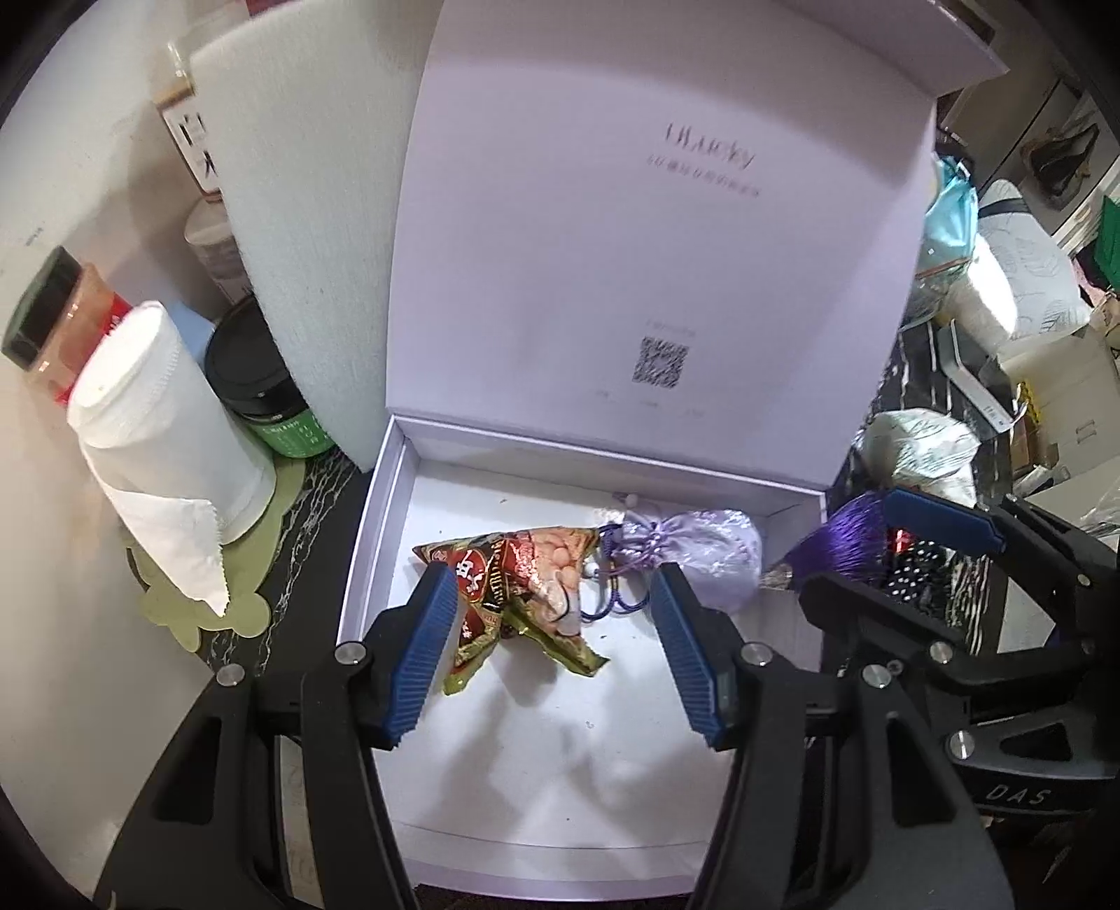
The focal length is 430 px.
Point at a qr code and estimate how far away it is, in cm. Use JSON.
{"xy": [659, 365], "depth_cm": 16.1}
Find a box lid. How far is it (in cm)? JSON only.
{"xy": [659, 216], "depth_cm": 13.3}
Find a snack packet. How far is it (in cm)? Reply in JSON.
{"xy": [519, 579], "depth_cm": 16.2}
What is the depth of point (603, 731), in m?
0.179
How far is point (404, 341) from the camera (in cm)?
16.8
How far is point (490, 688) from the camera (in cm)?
18.2
